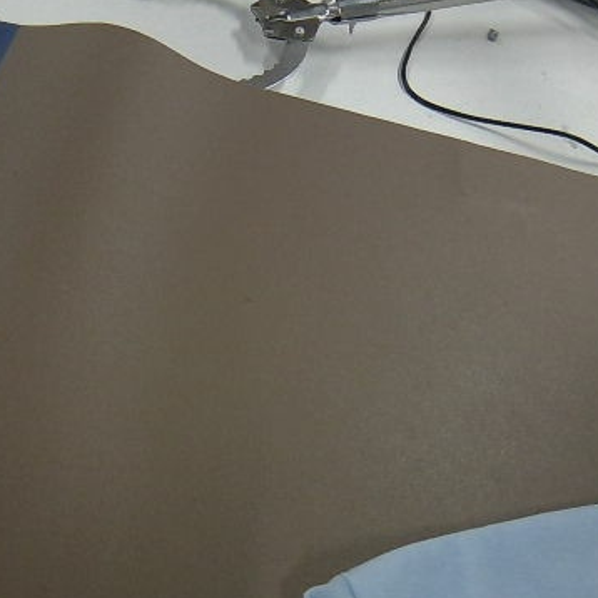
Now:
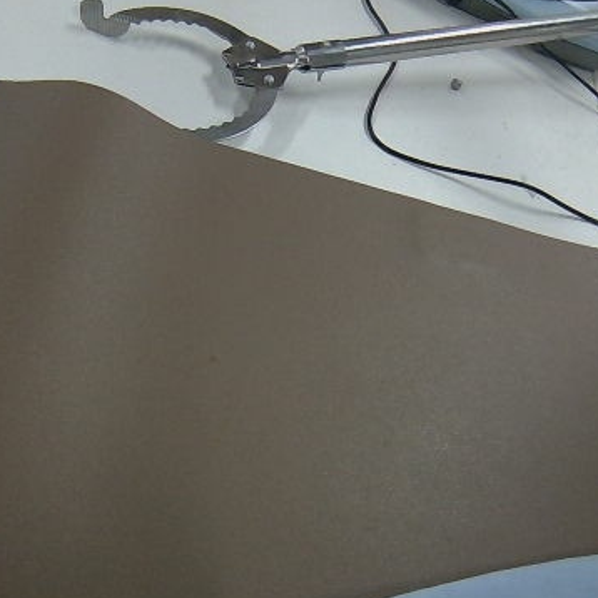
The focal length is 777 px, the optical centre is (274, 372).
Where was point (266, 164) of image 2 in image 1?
[301, 107]
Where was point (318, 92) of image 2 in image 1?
[350, 45]
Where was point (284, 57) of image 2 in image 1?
[315, 9]
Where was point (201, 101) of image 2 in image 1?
[230, 55]
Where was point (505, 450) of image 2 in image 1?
[554, 390]
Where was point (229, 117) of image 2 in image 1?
[259, 71]
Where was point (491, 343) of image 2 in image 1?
[538, 282]
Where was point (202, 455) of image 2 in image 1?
[240, 394]
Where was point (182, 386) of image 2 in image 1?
[218, 326]
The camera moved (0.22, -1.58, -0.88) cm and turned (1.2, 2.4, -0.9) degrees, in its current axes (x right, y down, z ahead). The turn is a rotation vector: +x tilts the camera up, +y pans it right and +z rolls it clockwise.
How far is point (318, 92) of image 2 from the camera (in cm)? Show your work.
In image 1: (350, 45)
Lens distortion: small
With the camera's turn undone = (350, 45) rotated by (-1.2, -2.4, 0.9) degrees = (322, 66)
Parallax in y = 66 - 92 = -26 px
Pixels from centre = 66 - 372 = -306 px
Depth = (focal length * move down - pixels from centre * move ahead) / parallax = (777 * (-1.58) - (-306) * (-0.88)) / (-26) = (-1227.66 - 269.28) / (-26) = -1496.94 / (-26) = 57.6 cm
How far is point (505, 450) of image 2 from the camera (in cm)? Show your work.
In image 1: (554, 390)
Lens distortion: small
With the camera's turn undone = (554, 390) rotated by (-1.2, -2.4, 0.9) degrees = (518, 410)
Parallax in y = 410 - 450 = -40 px
Pixels from centre = 410 - 372 = 38 px
Depth = (focal length * move down - pixels from centre * move ahead) / parallax = (777 * (-1.58) - 38 * (-0.88)) / (-40) = (-1227.66 - (-33.44)) / (-40) = -1194.22 / (-40) = 29.9 cm
